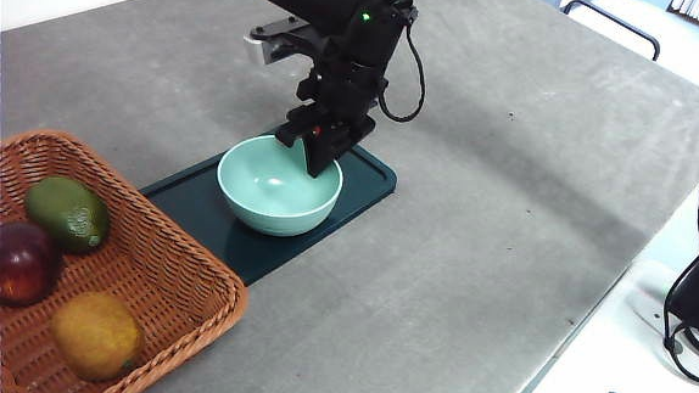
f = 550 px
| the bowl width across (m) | 0.12 |
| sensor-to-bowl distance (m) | 0.60 |
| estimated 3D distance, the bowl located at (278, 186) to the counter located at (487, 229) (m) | 0.24 |
